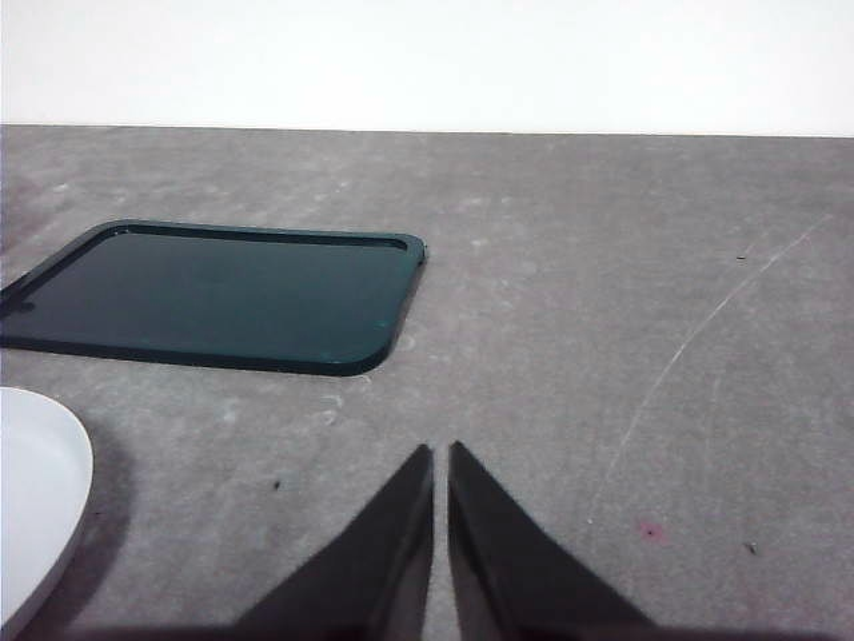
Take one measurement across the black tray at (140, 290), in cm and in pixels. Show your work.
True size ≈ 26.9 cm
Edges: (9, 285), (404, 306)
Apparent size = √((404 - 9)² + (306 - 285)²) = 396 px
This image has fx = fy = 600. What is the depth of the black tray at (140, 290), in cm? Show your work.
Distance from the camera = focal length · true size / apparent size = 600 · 26.9 / 396 = 40.8 cm
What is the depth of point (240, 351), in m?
0.340
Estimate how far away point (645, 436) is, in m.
0.285
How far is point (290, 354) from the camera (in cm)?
33.7
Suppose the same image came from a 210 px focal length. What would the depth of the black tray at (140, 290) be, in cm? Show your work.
Distance from the camera = focal length · true size / apparent size = 210 · 26.9 / 396 = 14.3 cm
